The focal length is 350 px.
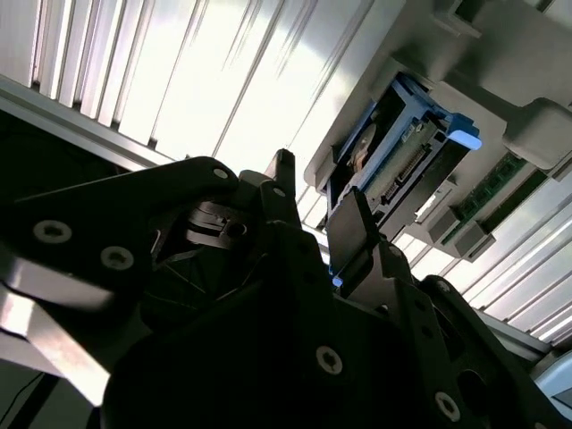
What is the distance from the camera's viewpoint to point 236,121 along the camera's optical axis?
341 mm

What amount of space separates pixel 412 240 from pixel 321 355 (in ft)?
1.19

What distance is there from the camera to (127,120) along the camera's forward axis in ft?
1.14

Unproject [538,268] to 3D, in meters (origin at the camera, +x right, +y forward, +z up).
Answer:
(0.293, 0.404, -0.065)

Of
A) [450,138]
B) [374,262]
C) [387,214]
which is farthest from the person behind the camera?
[387,214]

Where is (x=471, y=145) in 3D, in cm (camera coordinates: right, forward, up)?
(8.9, 16.8, 3.2)

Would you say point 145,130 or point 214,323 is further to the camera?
point 145,130

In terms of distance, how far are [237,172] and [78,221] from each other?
302mm

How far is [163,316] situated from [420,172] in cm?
15.7

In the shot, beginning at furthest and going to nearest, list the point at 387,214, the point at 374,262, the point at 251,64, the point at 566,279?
1. the point at 566,279
2. the point at 251,64
3. the point at 387,214
4. the point at 374,262

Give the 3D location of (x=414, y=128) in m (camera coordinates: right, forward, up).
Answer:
(0.075, 0.203, 0.049)

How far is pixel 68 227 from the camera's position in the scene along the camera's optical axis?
69 millimetres

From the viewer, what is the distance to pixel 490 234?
359 millimetres

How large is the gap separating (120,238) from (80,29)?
0.32 metres

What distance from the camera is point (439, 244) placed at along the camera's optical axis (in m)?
0.39

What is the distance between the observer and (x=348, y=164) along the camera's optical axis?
29.3cm

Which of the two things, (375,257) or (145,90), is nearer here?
(375,257)

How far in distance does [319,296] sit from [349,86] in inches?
10.87

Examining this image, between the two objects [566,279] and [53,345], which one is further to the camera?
[566,279]

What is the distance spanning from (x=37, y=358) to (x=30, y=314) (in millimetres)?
16

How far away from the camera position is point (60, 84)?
0.33m

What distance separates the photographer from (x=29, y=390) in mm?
975

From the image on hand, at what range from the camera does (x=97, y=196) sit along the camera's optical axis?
0.261ft
